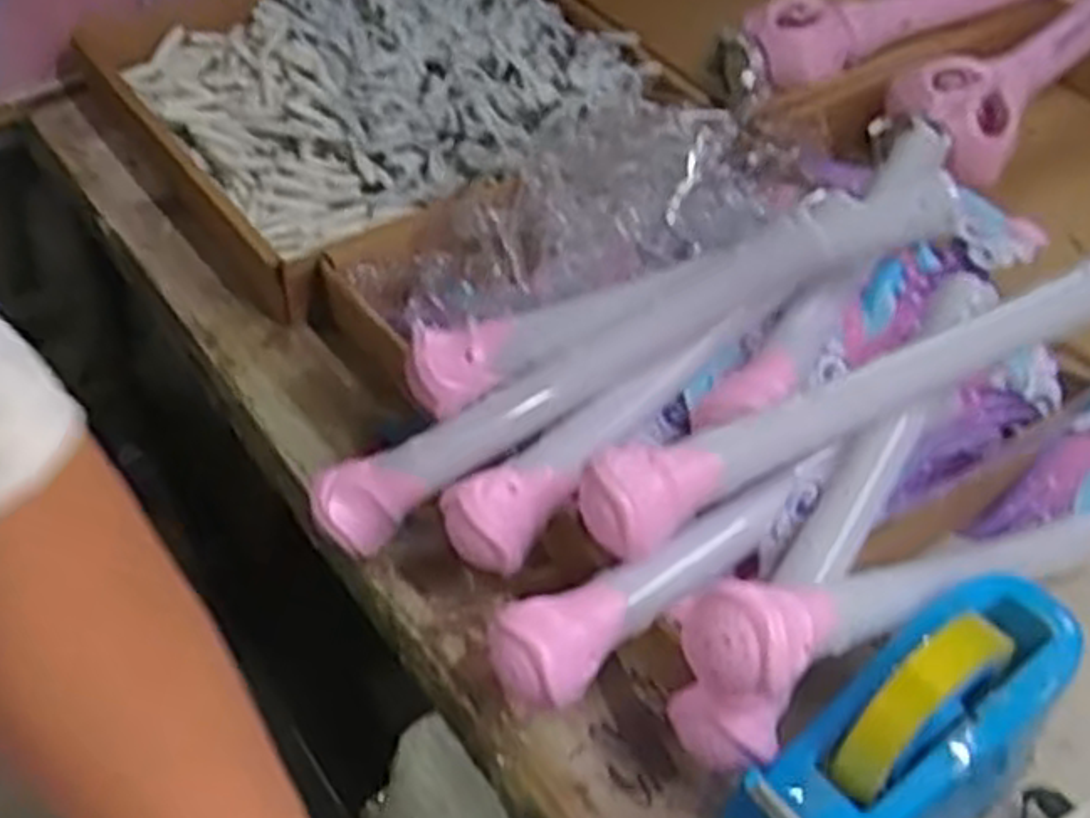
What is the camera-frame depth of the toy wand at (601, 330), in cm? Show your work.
Edges: (365, 557), (917, 123)
True size parallel to the image plane ~ 38.5 cm
Size in pixels = sqrt((917 - 365)**2 + (557 - 123)**2) = 702 px
Focal length ~ 1130 px
Depth = focal length * true size / size in pixels = 1130 * 38.5 / 702 = 62.0 cm
